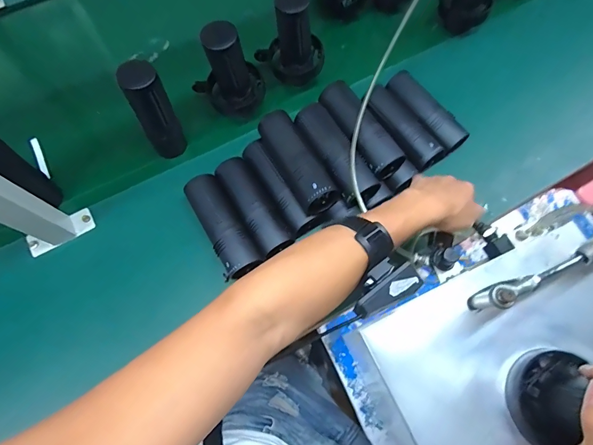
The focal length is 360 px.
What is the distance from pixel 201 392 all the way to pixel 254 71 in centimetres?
55.6

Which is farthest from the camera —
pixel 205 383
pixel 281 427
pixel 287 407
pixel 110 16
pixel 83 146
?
pixel 110 16

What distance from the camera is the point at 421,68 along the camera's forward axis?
710 millimetres

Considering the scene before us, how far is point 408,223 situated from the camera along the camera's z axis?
0.366 meters

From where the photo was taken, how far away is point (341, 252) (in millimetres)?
322

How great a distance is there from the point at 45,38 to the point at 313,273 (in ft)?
4.649

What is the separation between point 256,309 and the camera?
0.281 metres

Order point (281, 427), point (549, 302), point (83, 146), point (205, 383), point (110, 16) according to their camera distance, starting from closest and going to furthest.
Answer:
point (205, 383) < point (549, 302) < point (281, 427) < point (83, 146) < point (110, 16)

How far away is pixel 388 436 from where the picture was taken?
1.596 feet

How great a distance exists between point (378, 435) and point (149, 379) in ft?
1.274

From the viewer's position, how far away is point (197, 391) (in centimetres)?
22.7

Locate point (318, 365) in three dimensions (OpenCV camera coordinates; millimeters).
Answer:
(39, 254, 631)

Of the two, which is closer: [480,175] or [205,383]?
[205,383]

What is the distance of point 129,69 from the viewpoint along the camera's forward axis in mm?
495

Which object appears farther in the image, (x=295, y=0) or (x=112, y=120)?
(x=112, y=120)

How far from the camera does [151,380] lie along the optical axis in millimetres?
225

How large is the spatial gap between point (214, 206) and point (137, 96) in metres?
0.182

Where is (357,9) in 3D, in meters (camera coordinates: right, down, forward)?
(0.126, -0.434, 0.731)

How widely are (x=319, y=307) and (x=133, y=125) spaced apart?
0.482 meters

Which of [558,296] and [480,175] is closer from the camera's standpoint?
[558,296]

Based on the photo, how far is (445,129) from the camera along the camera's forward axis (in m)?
0.582

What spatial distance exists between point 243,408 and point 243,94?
494mm

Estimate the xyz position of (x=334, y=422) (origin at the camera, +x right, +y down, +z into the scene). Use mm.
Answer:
(58, 307, 542)
